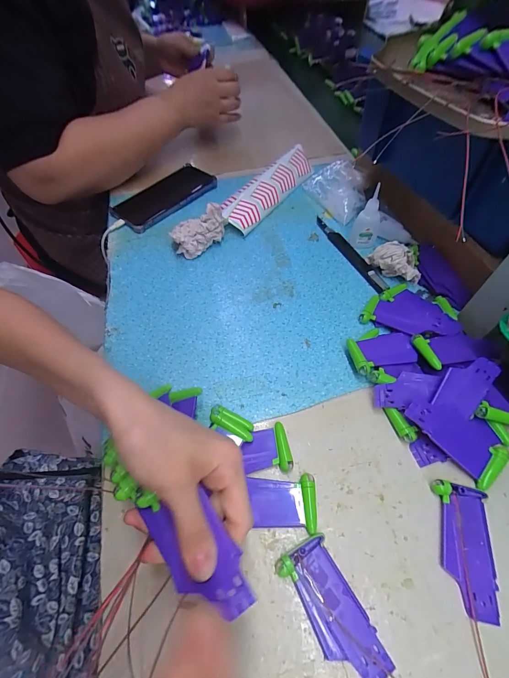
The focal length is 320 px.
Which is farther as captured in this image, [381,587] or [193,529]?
[381,587]

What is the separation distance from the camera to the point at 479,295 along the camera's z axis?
33.4 cm

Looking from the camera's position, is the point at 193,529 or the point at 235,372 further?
the point at 235,372

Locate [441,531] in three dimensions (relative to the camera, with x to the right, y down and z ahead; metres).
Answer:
(0.152, 0.157, 0.257)

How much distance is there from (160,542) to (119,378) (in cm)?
11.1

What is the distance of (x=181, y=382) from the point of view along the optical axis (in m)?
0.336

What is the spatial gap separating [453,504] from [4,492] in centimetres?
48.0

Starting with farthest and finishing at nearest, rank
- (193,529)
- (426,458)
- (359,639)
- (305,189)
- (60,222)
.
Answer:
(60,222) > (305,189) > (426,458) > (359,639) > (193,529)

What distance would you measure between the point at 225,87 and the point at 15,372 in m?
0.872

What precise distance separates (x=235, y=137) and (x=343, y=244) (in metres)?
0.313

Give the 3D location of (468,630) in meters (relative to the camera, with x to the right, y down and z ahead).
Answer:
(0.153, 0.208, 0.226)

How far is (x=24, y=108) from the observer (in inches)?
15.56

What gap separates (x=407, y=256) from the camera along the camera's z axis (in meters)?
0.389

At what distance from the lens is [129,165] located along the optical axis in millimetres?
560

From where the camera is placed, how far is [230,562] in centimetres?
19.4

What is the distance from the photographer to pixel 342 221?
46.6 centimetres

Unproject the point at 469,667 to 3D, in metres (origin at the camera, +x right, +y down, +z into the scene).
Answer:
(0.146, 0.224, 0.215)

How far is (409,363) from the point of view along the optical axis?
1.086ft

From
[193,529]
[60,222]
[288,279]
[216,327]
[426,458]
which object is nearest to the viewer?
[193,529]

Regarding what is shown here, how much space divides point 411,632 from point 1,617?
13.32 inches

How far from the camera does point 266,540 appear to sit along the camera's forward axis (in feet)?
0.849

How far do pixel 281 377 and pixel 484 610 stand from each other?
23.4 cm

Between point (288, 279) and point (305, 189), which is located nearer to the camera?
point (288, 279)
